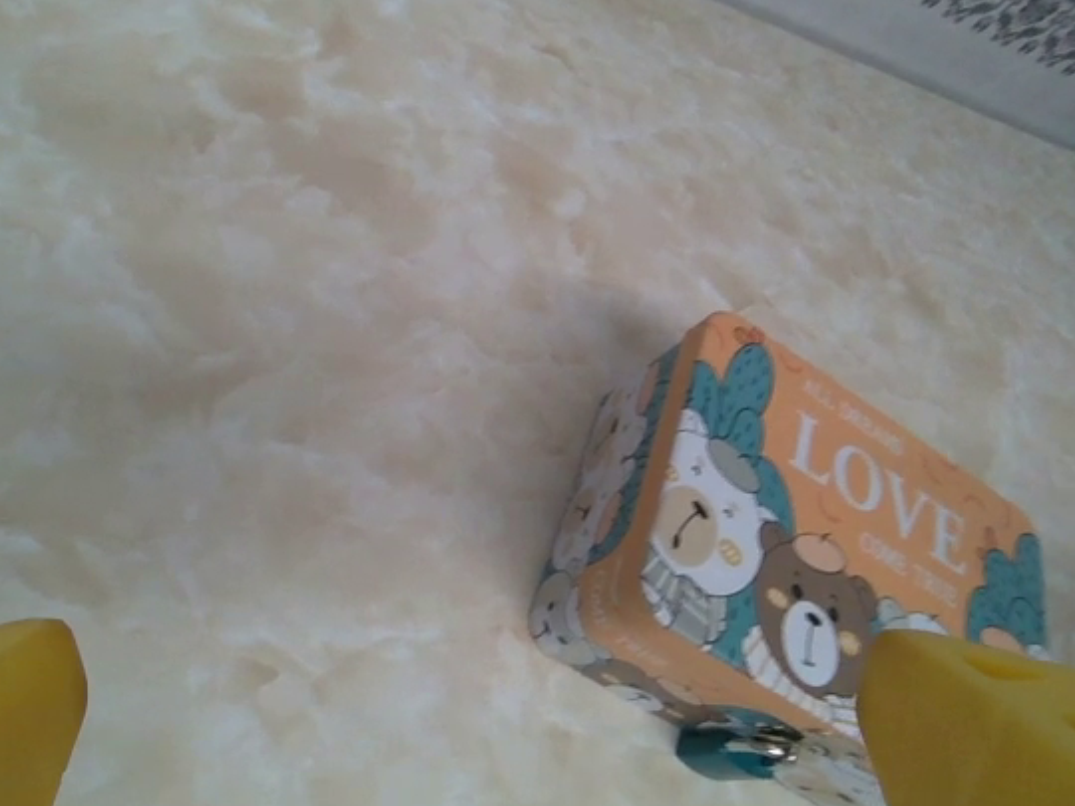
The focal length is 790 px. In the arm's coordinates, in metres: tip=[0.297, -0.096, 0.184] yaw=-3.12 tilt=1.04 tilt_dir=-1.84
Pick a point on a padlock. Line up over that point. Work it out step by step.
Padlock: at (729, 751)
Spot straight below the gripper: (212, 754)
Gap right in the picture ~ 0.170 m
Gap up in the picture ~ 0.005 m
Picture right, in the arm's axes = (cos(yaw), sin(yaw)) = (cos(-3.12), sin(-3.12)) = (-1.000, -0.022)
Picture up, in the arm's axes = (-sin(yaw), cos(yaw)) = (0.022, -1.000)
Move = gap right * picture right + gap up * picture up = 0.170 * (-1.000, -0.022) + 0.005 * (0.022, -1.000) = (-0.170, -0.009) m
Target = tip + move = (0.297, -0.096) + (-0.170, -0.009) = (0.127, -0.105) m
Distance to move = sqrt((-0.170)**2 + (-0.009)**2) = 0.170 m
Lined up to begin with (within 0.02 m)? 0.170 >= 0.02, so no
